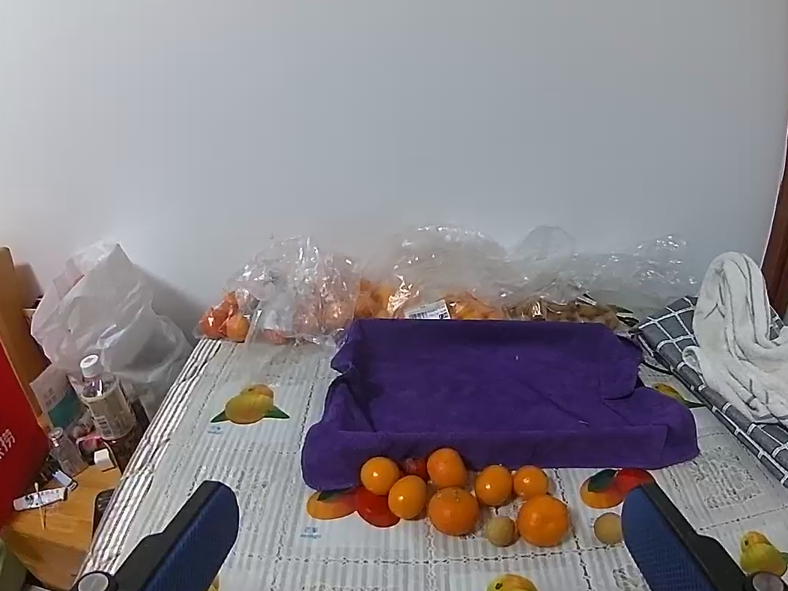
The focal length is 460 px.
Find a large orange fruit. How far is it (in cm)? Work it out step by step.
Pixel: (452, 508)
Endpoints: (427, 511), (479, 511)
Size in the image = 479 - 427 = 52 px
Real size: about 4.1 cm
Depth = focal length * real size / size in the image = 460 * 4.1 / 52 = 36.3 cm
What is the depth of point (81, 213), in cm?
59.6
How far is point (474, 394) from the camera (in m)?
0.504
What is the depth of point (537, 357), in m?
0.568
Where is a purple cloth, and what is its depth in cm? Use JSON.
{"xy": [548, 394], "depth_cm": 50.8}
